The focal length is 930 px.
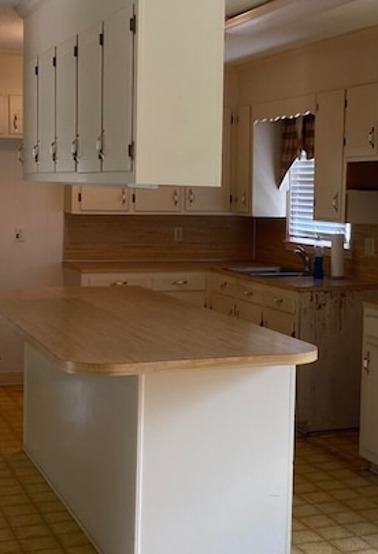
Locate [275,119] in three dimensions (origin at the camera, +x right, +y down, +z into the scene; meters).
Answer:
(0.64, -1.15, 6.76)

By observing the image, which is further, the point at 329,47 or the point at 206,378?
the point at 329,47

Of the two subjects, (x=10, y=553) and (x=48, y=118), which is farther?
(x=48, y=118)

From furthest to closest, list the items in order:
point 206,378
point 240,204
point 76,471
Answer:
point 240,204, point 76,471, point 206,378

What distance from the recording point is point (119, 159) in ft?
12.1

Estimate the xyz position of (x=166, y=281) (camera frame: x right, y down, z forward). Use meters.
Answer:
(-0.17, 0.03, 7.01)

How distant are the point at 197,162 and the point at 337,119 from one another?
2.41 meters

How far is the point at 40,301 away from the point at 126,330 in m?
1.02

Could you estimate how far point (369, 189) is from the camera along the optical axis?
5.72 m

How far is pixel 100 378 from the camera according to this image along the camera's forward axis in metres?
3.90

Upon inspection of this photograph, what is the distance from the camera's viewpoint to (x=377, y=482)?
4.84 metres

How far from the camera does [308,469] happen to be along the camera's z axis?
16.5 ft

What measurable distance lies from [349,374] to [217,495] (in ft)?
7.99

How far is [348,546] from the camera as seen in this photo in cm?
396

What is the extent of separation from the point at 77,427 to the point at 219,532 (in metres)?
0.96

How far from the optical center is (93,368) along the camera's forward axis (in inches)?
124

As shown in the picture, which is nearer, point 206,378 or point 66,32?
point 206,378

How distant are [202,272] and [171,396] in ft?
11.9

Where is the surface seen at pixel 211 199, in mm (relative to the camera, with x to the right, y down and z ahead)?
(179, -609, 7252)

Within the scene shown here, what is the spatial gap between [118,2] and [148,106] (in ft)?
1.54

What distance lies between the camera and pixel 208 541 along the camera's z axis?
141 inches

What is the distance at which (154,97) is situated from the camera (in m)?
3.48

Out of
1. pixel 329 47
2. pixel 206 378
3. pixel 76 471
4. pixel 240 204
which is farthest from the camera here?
pixel 240 204
